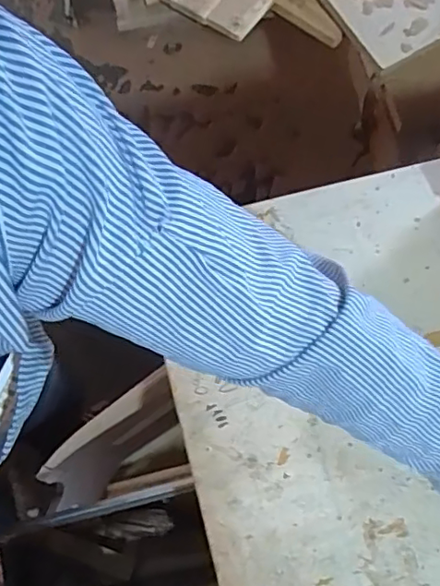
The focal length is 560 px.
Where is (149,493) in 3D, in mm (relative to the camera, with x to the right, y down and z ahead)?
(-86, 248, 682)

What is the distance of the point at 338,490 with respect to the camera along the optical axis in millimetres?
538

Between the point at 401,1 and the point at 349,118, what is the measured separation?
86.1 centimetres

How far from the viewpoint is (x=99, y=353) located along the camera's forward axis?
1595 millimetres

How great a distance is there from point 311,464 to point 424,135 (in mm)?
868

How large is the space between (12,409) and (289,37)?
5.293ft

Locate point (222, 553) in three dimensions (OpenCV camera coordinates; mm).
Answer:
(3, 250, 525)

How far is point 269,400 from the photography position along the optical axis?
22.66 inches

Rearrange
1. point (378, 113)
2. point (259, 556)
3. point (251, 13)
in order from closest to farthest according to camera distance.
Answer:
1. point (259, 556)
2. point (251, 13)
3. point (378, 113)

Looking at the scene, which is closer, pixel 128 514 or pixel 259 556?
pixel 259 556

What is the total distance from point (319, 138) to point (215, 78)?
41.1 cm

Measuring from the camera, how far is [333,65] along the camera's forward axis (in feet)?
5.401

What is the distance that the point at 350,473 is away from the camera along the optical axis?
1.780 feet

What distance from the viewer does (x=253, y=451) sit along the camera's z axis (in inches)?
21.79

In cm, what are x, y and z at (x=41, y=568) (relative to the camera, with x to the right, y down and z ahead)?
(-23.8, 36.9, 74.0)

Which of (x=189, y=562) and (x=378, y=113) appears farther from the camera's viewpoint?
(x=378, y=113)

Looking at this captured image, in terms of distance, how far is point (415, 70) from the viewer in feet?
3.532

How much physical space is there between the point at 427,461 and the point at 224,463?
20.0 centimetres

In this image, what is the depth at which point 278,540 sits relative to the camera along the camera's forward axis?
0.526m

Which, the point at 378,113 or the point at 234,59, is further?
the point at 234,59

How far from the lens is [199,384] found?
580 mm

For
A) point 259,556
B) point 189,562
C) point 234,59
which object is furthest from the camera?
point 234,59

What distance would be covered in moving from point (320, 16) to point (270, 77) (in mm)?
972
